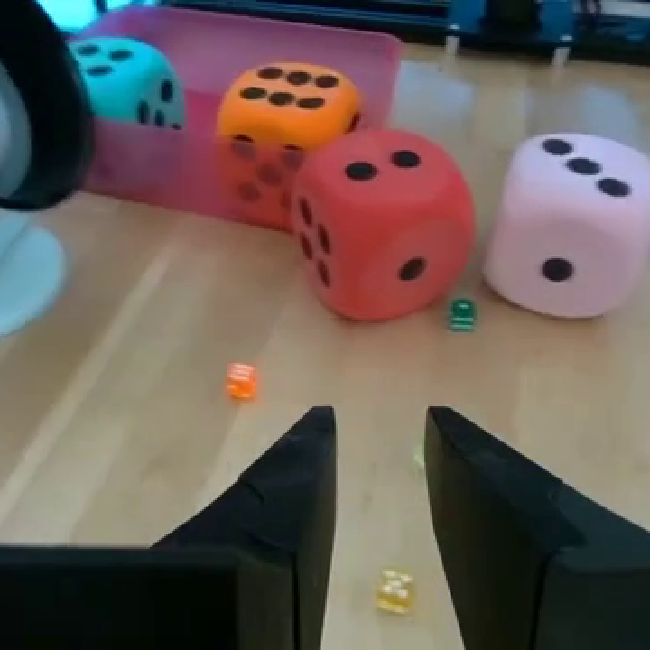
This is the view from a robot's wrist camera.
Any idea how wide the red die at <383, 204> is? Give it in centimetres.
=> 10.2 centimetres
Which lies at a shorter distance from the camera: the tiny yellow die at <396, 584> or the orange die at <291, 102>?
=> the tiny yellow die
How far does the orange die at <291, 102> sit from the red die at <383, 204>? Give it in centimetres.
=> 13.2 centimetres
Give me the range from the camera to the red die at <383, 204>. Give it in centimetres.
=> 31.1 centimetres
